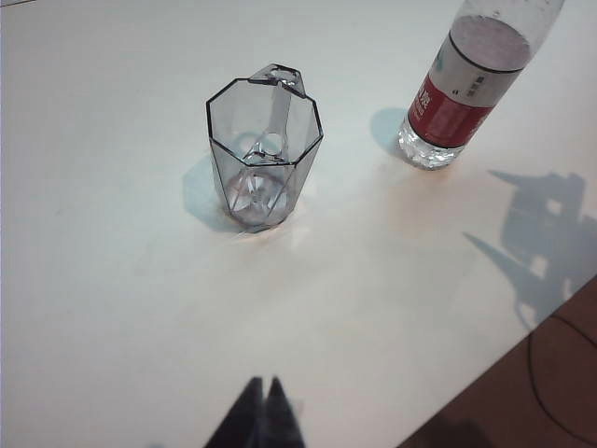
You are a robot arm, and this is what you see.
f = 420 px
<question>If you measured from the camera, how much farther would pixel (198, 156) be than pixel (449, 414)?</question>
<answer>0.072 metres.</answer>
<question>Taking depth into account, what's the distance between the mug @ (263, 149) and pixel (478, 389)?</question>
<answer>0.264 metres.</answer>
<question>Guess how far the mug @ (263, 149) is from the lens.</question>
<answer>0.377 metres.</answer>
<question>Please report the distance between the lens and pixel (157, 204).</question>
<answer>0.359 metres.</answer>
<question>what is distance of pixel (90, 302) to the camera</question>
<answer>0.313 metres.</answer>
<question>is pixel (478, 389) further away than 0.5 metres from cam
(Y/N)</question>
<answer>N.</answer>
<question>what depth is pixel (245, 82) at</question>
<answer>0.304 metres.</answer>
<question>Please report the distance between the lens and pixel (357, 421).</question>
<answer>0.305 metres.</answer>
